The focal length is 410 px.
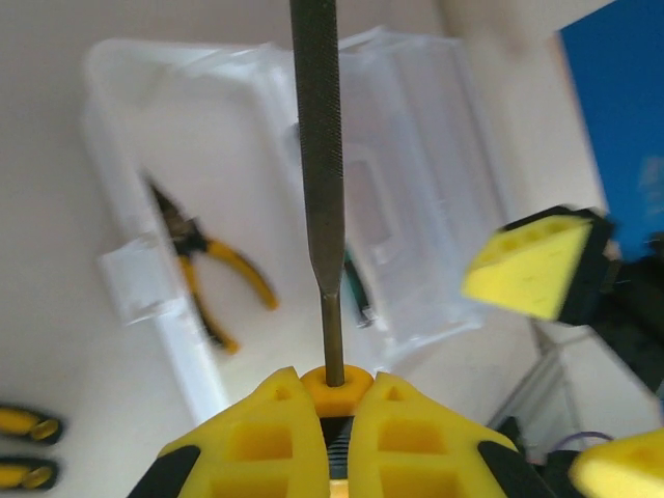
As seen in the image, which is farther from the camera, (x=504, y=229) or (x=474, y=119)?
(x=474, y=119)

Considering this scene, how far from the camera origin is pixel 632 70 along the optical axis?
1.822 ft

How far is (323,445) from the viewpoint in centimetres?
6.4

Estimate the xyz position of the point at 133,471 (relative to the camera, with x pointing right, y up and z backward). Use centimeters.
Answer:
(-12.7, -14.2, -25.7)

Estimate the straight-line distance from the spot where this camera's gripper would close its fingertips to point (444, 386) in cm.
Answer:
43.2

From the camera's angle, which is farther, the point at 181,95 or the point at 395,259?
the point at 395,259

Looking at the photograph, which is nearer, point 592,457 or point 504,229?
point 592,457

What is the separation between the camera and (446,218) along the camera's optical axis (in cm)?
54.6

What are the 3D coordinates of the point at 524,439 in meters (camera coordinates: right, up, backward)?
(0.279, -0.278, -0.588)

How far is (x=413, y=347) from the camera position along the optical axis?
45.8cm

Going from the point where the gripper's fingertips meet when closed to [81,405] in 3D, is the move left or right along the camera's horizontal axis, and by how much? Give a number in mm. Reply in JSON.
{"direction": "left", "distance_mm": 154}

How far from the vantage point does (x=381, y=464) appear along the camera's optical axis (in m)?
0.06

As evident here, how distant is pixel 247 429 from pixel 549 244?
0.556ft

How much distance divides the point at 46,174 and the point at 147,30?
5.56 inches

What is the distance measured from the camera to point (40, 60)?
26.2 cm

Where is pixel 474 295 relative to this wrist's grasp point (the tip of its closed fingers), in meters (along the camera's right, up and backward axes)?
(0.069, 0.011, -0.110)

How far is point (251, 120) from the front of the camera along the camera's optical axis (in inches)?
14.19

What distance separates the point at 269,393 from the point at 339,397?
1.4 centimetres

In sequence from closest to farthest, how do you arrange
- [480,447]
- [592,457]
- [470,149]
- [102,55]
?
[480,447]
[592,457]
[102,55]
[470,149]

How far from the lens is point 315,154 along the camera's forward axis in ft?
0.23

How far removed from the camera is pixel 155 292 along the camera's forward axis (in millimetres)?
239

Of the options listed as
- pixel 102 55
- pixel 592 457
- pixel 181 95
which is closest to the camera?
pixel 592 457

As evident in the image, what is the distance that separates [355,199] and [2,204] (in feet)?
0.96

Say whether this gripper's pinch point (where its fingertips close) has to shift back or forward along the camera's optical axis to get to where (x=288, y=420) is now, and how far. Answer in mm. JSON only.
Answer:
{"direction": "back", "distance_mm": 22}

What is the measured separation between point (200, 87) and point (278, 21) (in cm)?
13.0

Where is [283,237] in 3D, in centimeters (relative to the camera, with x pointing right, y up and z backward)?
(-4.3, 1.0, -36.2)

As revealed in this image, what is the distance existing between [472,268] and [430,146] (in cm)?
18.6
